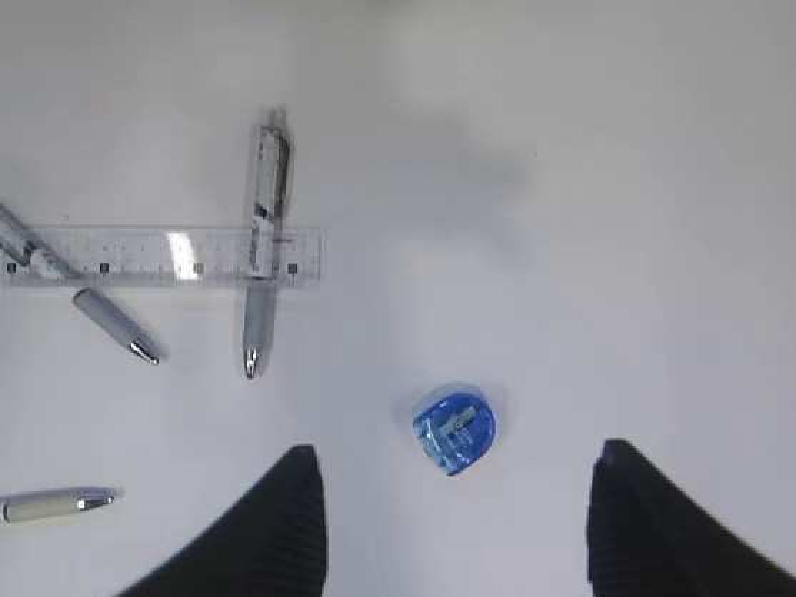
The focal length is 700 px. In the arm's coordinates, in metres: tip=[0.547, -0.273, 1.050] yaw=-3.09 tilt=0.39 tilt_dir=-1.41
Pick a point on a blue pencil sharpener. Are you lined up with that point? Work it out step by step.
Blue pencil sharpener: at (455, 432)
Going straight down, the gripper lands at: (466, 342)
Gap right in the image ≈ -0.005 m
Gap up in the image ≈ -0.045 m
Image right, in the arm's axes = (cos(yaw), sin(yaw)) = (cos(-3.09), sin(-3.09)) = (-0.999, -0.052)
Image up, in the arm's axes = (-sin(yaw), cos(yaw)) = (0.052, -0.999)
Move = gap right × image right + gap up × image up = -0.005 × (-0.999, -0.052) + (-0.045) × (0.052, -0.999) = (0.003, 0.045) m
Target = tip + move = (0.547, -0.273) + (0.003, 0.045) = (0.550, -0.228) m
Length of the move = √(0.003² + 0.045²) = 0.045 m
Lined up (within 0.02 m)? 0.045 ≥ 0.02, so no
